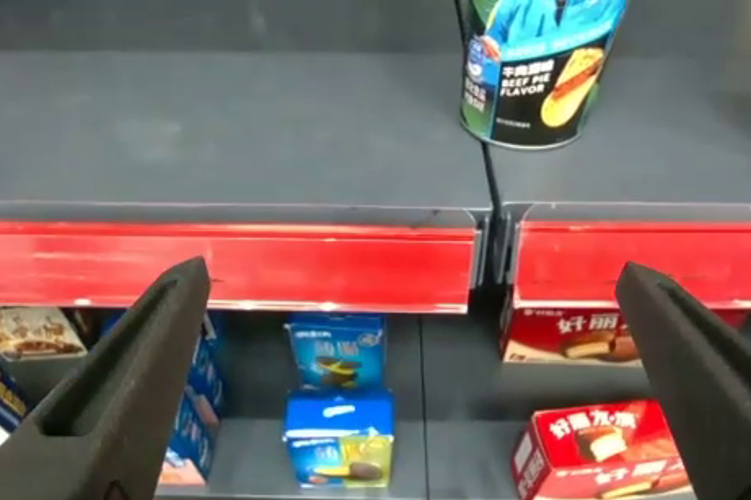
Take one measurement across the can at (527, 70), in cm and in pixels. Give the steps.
True size ≈ 6.1 cm
Opposite edges: (464, 66), (599, 76)
Apparent size = √((599 - 464)² + (76 - 66)²) = 135 px
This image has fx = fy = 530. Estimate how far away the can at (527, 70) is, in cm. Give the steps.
Distance = focal length × true size / apparent size = 530 × 6.1 / 135 = 23.9 cm
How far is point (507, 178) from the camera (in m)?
0.250
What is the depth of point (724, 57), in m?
0.320
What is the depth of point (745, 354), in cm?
9.0
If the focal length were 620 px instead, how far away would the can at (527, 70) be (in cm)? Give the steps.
Distance = focal length × true size / apparent size = 620 × 6.1 / 135 = 28.0 cm
